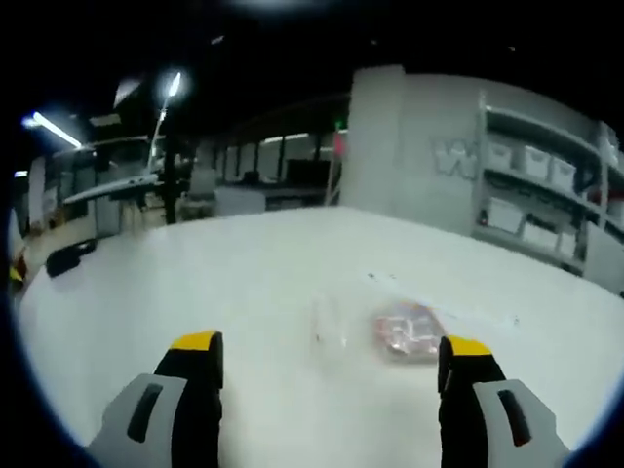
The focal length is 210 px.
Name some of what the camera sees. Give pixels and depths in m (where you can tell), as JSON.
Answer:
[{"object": "white table", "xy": [243, 282], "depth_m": 0.242}, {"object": "clear resealable bag", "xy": [385, 330]}]

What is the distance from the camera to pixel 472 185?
1.89m

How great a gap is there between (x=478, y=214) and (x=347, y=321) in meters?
2.27

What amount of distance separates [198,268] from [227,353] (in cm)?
17.0

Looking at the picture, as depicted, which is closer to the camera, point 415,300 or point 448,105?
point 415,300

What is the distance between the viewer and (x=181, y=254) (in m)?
0.29

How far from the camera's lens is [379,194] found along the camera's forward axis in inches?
91.42

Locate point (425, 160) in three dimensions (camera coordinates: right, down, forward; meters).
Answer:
(1.205, -0.987, 2.146)

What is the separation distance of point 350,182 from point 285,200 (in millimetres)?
860

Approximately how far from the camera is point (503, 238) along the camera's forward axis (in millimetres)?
1382

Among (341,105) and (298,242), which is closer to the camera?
(298,242)

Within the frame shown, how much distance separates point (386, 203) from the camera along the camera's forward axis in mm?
2310

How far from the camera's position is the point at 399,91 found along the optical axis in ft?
6.25

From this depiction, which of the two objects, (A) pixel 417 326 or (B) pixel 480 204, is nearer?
(A) pixel 417 326

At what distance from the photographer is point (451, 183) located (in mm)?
2026

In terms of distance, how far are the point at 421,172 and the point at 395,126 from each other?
63.6 cm

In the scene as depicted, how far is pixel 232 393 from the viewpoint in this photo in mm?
98

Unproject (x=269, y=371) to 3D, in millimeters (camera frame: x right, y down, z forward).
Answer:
(-41, 95, 124)
